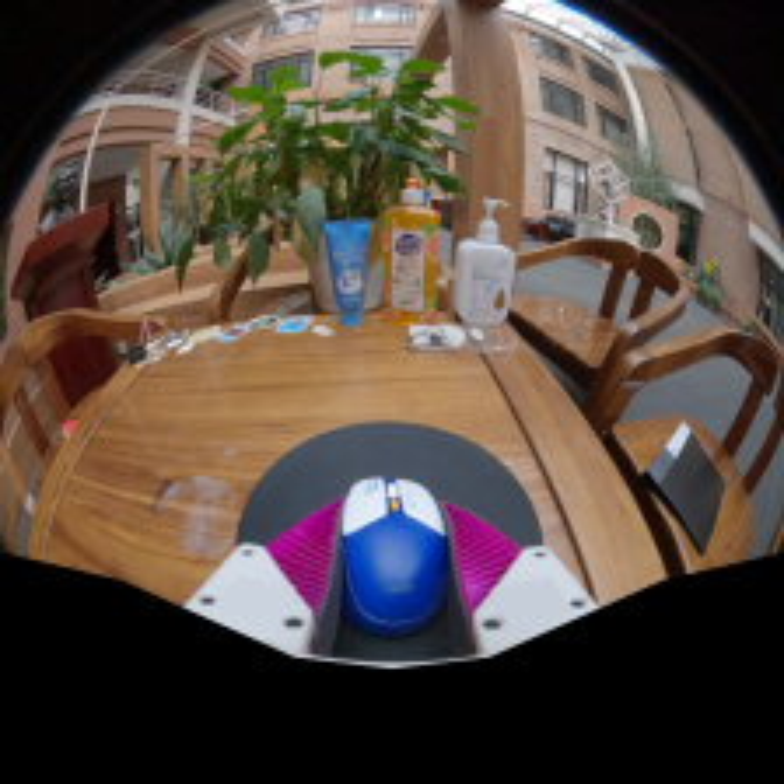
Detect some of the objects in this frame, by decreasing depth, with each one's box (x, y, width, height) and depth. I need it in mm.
- wooden chair: [206, 245, 102, 81], 1453 mm
- wooden chair: [508, 238, 182, 168], 801 mm
- small sticker: [245, 315, 35, 17], 470 mm
- small sticker: [276, 315, 36, 17], 466 mm
- small sticker: [217, 326, 31, 17], 444 mm
- small sticker: [161, 329, 28, 21], 434 mm
- white pump bottle: [455, 200, 59, 126], 403 mm
- blue squeeze tube: [322, 217, 49, 109], 385 mm
- orange soap bottle: [382, 178, 59, 148], 368 mm
- round black mouse pad: [238, 424, 304, 122], 231 mm

